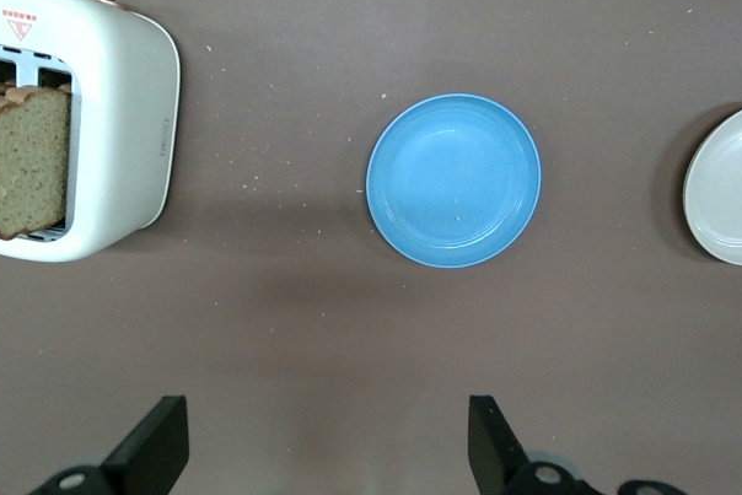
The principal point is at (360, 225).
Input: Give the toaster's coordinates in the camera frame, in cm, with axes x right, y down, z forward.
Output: (-24.7, -14.5, 35.5)
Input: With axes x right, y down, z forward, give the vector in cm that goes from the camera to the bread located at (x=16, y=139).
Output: (-24.1, -6.0, 33.0)
